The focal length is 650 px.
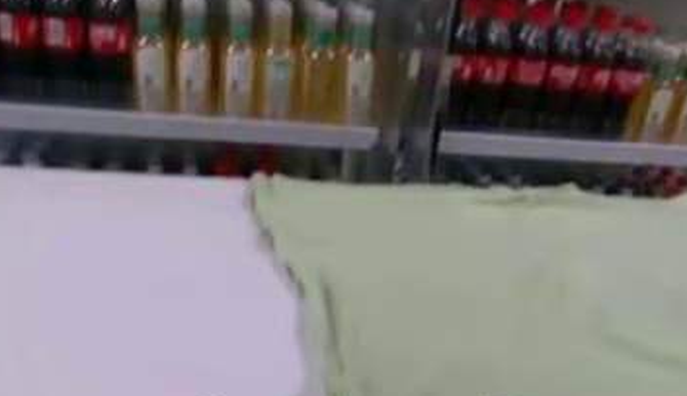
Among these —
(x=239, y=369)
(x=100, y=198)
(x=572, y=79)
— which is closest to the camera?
(x=239, y=369)

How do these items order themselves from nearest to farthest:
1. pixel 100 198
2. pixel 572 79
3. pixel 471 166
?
pixel 100 198
pixel 572 79
pixel 471 166

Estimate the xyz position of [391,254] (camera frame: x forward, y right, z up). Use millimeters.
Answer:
(514, 38, -46)

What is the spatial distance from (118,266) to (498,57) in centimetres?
96.2

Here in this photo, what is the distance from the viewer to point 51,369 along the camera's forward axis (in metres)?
0.33

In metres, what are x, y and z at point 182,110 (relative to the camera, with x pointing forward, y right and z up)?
(1.137, -0.282, 0.151)

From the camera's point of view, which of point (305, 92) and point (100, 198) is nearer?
point (100, 198)

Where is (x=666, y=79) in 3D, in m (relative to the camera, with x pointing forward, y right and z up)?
(1.331, 0.643, 0.234)

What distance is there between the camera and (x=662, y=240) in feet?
2.01

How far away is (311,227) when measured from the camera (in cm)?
54.0

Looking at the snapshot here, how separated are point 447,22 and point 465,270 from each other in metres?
0.67

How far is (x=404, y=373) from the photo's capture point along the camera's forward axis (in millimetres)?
365

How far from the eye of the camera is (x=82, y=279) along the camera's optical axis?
42.1 centimetres

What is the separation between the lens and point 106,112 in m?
1.09

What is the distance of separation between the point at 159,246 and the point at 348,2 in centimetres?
88.3

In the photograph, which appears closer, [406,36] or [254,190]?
[254,190]

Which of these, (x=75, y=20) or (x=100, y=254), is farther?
(x=75, y=20)

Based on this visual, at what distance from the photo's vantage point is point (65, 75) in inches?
42.99

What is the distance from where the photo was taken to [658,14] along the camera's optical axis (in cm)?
165.9

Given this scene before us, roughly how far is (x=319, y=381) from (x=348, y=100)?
89.0 cm

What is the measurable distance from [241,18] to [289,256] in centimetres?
74.2

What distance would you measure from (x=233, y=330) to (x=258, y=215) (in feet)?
0.57

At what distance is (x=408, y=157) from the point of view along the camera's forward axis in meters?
1.17
